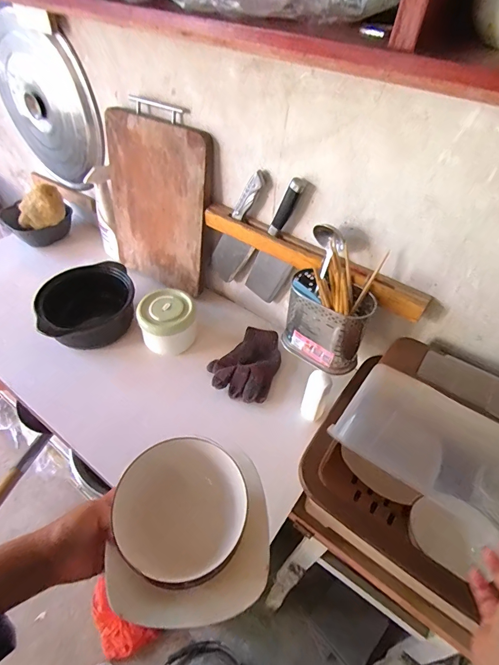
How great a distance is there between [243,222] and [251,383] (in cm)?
33.6

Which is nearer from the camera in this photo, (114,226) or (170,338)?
(170,338)

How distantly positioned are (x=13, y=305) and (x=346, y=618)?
4.302 ft

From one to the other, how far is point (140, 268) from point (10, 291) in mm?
388

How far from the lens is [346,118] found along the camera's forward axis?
558mm

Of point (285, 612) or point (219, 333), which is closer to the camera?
point (219, 333)

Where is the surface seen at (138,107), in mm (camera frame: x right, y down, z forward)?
(-232, -470, 752)

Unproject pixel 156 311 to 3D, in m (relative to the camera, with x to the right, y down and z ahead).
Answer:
(-0.204, -0.047, 0.804)

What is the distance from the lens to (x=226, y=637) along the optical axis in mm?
1090

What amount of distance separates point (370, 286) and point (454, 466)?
15.54 inches

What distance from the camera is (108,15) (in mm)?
369

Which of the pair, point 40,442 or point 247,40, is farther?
point 40,442

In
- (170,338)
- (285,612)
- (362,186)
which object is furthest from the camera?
(285,612)

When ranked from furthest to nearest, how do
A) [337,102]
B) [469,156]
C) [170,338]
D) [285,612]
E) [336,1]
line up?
[285,612], [170,338], [337,102], [469,156], [336,1]

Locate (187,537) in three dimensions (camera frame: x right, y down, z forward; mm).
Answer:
(-64, 212, 391)

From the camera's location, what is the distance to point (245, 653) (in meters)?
1.08

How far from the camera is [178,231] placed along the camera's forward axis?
868 millimetres

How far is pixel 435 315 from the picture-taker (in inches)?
25.79

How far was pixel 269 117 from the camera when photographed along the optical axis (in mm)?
627

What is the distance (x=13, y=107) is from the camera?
103.1 cm

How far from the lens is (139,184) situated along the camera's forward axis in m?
0.86

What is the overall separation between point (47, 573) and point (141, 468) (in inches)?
5.12

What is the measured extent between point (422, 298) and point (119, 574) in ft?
1.92
